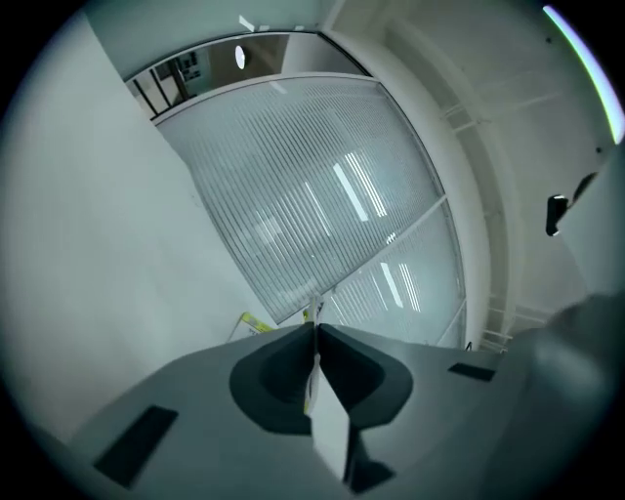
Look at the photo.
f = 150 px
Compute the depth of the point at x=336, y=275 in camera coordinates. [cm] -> Around 64.1cm
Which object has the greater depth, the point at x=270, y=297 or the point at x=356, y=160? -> The point at x=356, y=160
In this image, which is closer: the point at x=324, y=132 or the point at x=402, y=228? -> The point at x=324, y=132
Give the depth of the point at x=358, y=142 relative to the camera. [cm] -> Around 69.3cm
